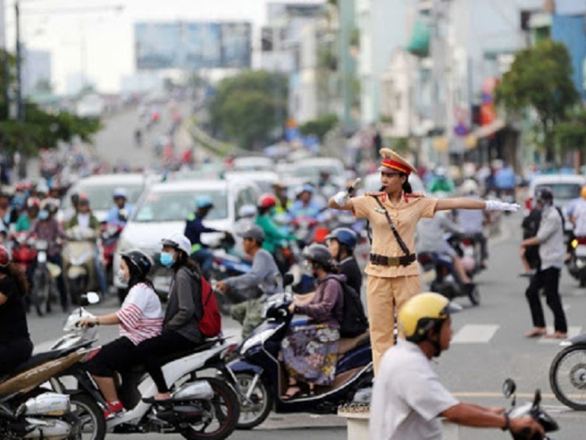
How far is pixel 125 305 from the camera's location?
1329cm

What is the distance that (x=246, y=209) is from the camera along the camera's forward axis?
26109mm

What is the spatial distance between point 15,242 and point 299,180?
2726cm

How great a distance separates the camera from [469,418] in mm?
7594

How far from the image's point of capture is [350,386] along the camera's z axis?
14.1 m

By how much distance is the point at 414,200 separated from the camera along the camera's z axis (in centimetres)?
1357

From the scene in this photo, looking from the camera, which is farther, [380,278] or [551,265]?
[551,265]

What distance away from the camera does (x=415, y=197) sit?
13602mm

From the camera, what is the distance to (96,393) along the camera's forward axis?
41.8 feet

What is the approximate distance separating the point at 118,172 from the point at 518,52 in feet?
51.1

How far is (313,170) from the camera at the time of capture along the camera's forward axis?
56.5 m

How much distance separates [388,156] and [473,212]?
16.8 meters

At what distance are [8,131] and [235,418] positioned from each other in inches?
1253

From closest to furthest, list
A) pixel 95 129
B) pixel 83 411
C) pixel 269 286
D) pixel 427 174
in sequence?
pixel 83 411 → pixel 269 286 → pixel 95 129 → pixel 427 174

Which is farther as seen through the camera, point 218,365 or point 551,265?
point 551,265

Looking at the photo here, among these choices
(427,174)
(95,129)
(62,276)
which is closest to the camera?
(62,276)

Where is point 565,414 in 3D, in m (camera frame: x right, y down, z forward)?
(2.13, 1.52, 14.65)

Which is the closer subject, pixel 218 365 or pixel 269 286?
pixel 218 365

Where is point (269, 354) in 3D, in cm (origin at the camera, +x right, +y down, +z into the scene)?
(-18, 101, 1416)

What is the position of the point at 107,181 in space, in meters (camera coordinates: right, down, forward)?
(-3.20, -0.66, 32.43)

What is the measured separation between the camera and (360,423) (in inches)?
399

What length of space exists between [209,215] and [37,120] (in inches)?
964

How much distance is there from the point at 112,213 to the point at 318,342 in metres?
15.2
